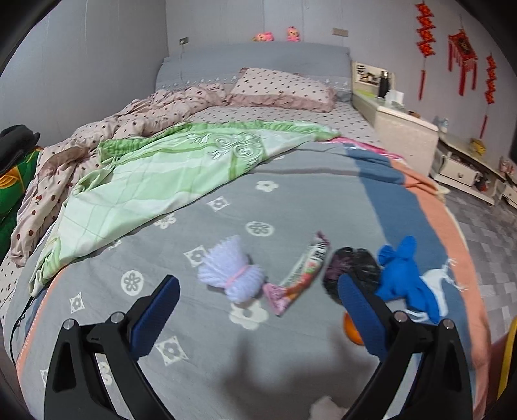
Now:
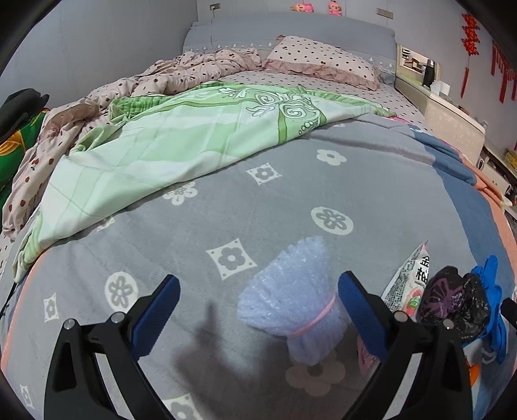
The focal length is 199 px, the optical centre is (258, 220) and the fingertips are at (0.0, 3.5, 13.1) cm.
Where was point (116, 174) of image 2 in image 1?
[120, 210]
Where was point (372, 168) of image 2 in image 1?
[298, 189]
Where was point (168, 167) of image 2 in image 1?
[155, 204]
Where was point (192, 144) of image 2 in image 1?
[169, 185]
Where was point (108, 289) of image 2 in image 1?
[123, 282]
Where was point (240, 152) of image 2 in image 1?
[202, 190]
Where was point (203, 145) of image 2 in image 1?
[177, 186]
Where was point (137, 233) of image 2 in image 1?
[138, 247]
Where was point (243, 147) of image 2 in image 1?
[204, 186]
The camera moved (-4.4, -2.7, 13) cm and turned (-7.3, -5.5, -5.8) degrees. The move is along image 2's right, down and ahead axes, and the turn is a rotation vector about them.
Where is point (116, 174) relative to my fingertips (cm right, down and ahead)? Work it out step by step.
Match in image 1: (120, 210)
Lens distortion: too large to triangulate
Depth by eye ≈ 22.2 cm
Right of the camera ≈ -20.0 cm
Down from the camera ≈ -6.4 cm
From the fingertips = (right, down, depth) − fingertips = (-20.0, -6.4, 22.2) − (0.0, 3.5, 13.1) = (-20.0, -9.9, 9.1) cm
If I closed now, would that point be between the fingertips? no
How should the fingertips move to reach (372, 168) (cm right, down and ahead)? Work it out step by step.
Match in image 1: (298, 189)
Lens distortion: too large to triangulate
Depth by eye ≈ 26.2 cm
Right of the camera ≈ 17.6 cm
Down from the camera ≈ -8.0 cm
From the fingertips = (right, down, depth) − fingertips = (17.6, -8.0, 26.2) − (0.0, 3.5, 13.1) = (17.6, -11.5, 13.1) cm
If I closed now, would that point be between the fingertips? no
